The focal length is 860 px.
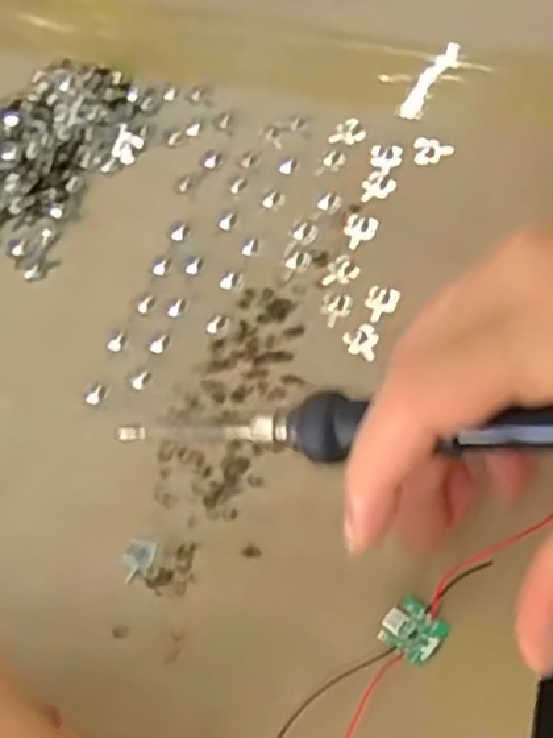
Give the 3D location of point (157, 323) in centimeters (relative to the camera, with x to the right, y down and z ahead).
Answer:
(-4.8, -1.8, 36.1)

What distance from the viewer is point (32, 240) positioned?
39.1 centimetres

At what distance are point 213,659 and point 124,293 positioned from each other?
15.7 centimetres

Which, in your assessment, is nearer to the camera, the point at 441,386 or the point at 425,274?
the point at 441,386

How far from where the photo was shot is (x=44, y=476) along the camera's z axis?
1.112ft

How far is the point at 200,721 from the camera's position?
11.32 inches

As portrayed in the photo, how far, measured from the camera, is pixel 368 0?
0.429 m

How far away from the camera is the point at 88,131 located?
412 mm

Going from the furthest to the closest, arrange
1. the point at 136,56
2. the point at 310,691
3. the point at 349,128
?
the point at 136,56 > the point at 349,128 > the point at 310,691

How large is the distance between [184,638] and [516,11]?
0.315 m

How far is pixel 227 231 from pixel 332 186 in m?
0.050

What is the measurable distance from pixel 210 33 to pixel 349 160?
0.342ft

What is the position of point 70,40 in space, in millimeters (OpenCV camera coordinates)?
(-97, -157, 441)

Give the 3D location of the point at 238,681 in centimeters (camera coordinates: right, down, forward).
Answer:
(-1.3, 10.8, 29.3)

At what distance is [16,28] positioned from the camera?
452 mm

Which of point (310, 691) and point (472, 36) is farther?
point (472, 36)

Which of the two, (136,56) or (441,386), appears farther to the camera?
(136,56)

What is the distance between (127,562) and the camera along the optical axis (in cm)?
31.6

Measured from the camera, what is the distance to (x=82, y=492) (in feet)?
1.093

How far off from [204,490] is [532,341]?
0.516ft

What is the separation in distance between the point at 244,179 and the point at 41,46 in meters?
0.134

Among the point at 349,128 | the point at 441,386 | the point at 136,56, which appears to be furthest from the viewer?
the point at 136,56

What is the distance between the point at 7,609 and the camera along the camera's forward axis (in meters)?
0.315
